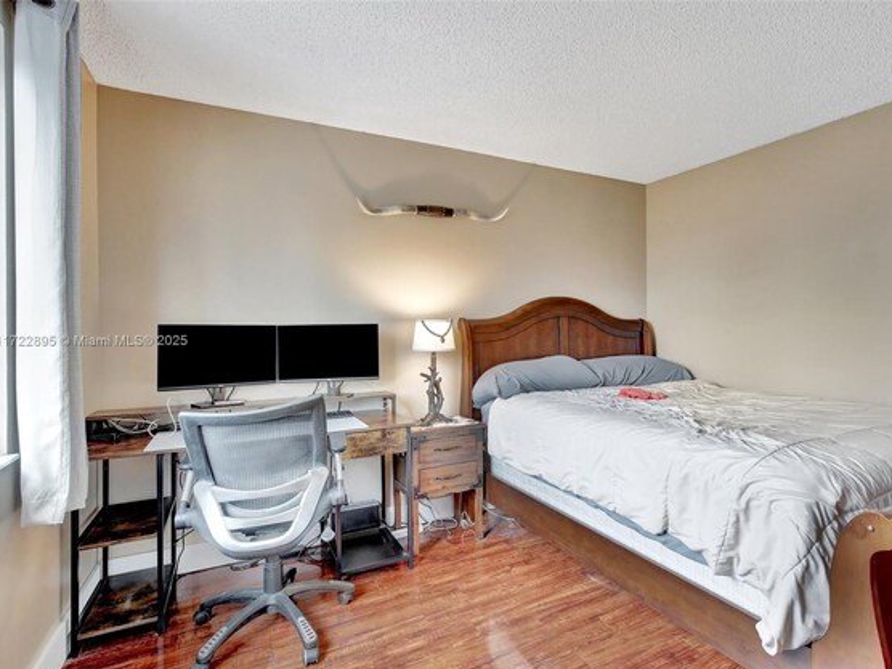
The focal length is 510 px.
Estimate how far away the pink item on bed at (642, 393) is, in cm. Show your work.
Endpoints: (618, 391), (667, 396)
Physical size ≈ 31.4 cm
Size in pixels = √((667 - 618)² + (396 - 391)²) = 49 px
Depth = focal length · physical size / size in pixels = 510 · 31.4 / 49 = 326.8 cm
